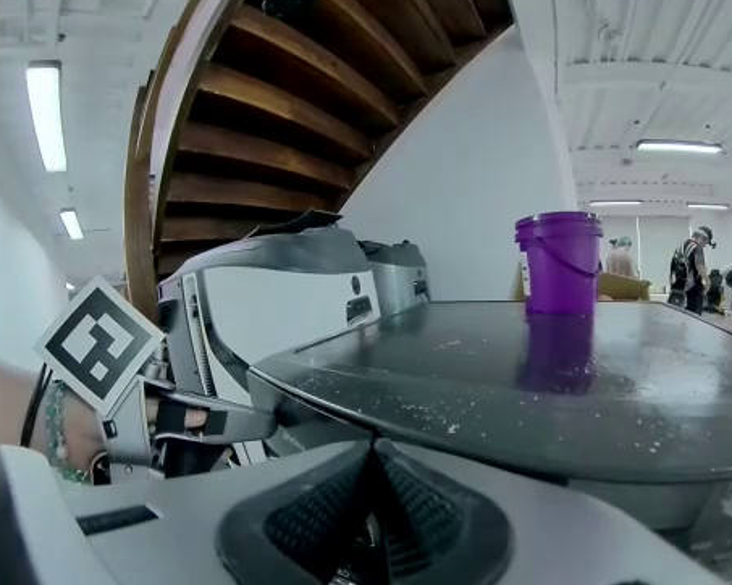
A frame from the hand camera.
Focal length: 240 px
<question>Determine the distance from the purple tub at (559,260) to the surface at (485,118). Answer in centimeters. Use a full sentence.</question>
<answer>Taking depth into account, the purple tub at (559,260) and the surface at (485,118) are 141.4 cm apart.</answer>
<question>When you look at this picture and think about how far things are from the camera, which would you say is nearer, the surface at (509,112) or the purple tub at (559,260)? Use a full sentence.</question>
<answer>Between the surface at (509,112) and the purple tub at (559,260), the one more in the foreground is the purple tub at (559,260).</answer>
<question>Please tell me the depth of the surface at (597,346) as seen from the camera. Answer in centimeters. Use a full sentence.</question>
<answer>Looking through the camera, the surface at (597,346) is about 17.9 cm away.</answer>
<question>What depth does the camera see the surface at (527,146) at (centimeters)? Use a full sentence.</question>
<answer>The camera is separated from the surface at (527,146) by 116.3 cm.</answer>
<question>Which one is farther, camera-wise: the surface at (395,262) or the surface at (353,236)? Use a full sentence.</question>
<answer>Looking at the surface at (395,262) and the surface at (353,236), the one further back is the surface at (395,262).</answer>
